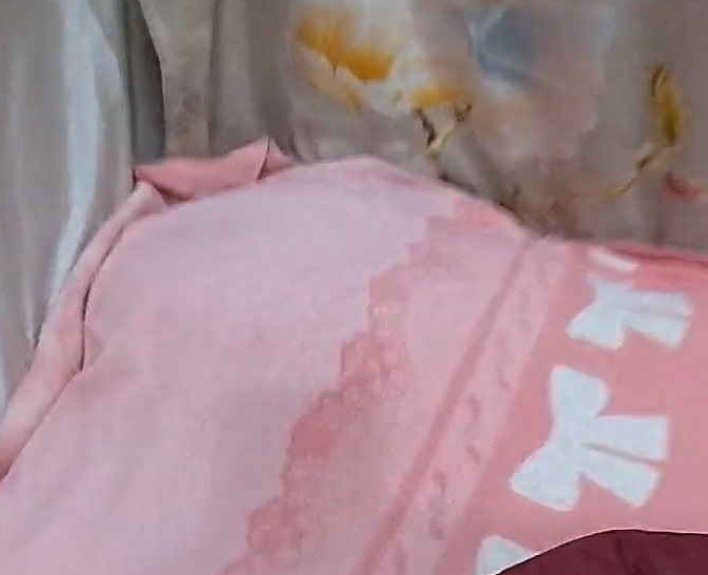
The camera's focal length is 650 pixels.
point (308, 558) depth value (centimetres): 33.2
point (279, 231) depth (from camera) (centimetres): 50.5
point (689, 402) distance to camera (centimetres): 40.3
distance camera to point (46, 255) (centimetres): 49.7
